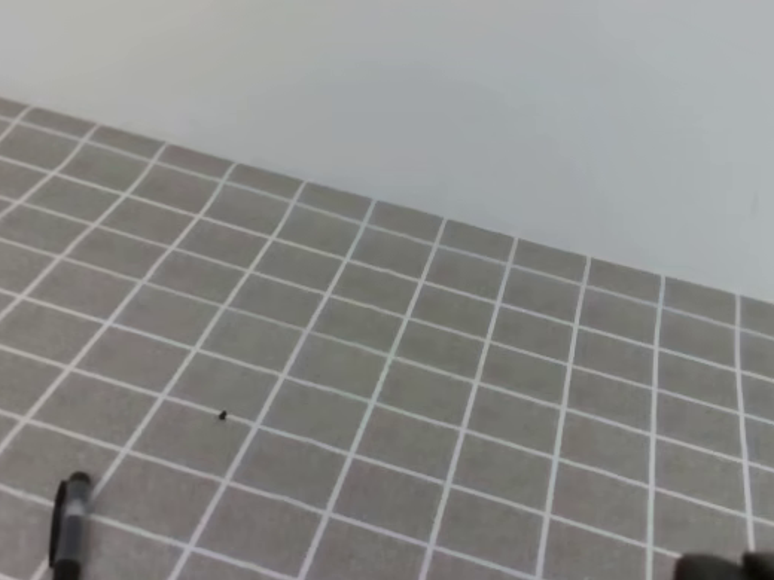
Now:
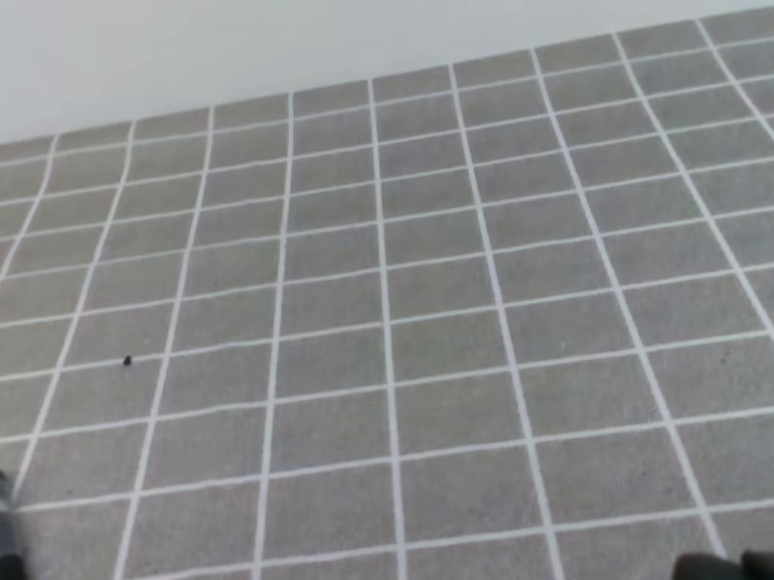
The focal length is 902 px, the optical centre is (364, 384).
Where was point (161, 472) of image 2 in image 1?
[216, 536]
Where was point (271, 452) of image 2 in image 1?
[312, 562]
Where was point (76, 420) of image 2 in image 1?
[163, 452]
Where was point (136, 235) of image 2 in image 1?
[269, 296]
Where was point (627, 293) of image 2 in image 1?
[656, 555]
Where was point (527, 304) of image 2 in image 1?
[570, 524]
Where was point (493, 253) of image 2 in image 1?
[559, 460]
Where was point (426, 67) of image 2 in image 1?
[566, 249]
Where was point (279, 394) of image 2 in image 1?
[336, 509]
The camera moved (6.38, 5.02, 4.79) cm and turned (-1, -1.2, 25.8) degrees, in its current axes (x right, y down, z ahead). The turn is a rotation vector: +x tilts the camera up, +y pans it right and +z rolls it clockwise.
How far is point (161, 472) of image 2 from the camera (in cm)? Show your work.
Match in image 1: (216, 536)
Lens distortion: small
Corrected for the turn = (216, 536) rotated by (1, 1.2, -25.8) degrees = (312, 565)
Disparity in x = 312 - 161 = 151 px
Pixels from centre = 312 - 364 = -52 px
Depth = (focal length * move right - pixels from centre * move ahead) / disparity = (902 * 6.38 - (-52) * 4.79) / 151 = (5754.76 - (-249.08)) / 151 = 6003.84 / 151 = 39.8 cm
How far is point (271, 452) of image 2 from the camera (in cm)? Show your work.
Match in image 1: (312, 562)
Lens distortion: small
Corrected for the turn = (312, 562) rotated by (1, 1.2, -25.8) degrees = (409, 547)
Disparity in x = 409 - 271 = 138 px
Pixels from centre = 409 - 364 = 45 px
Depth = (focal length * move right - pixels from centre * move ahead) / disparity = (902 * 6.38 - 45 * 4.79) / 138 = (5754.76 - 215.55) / 138 = 5539.21 / 138 = 40.1 cm
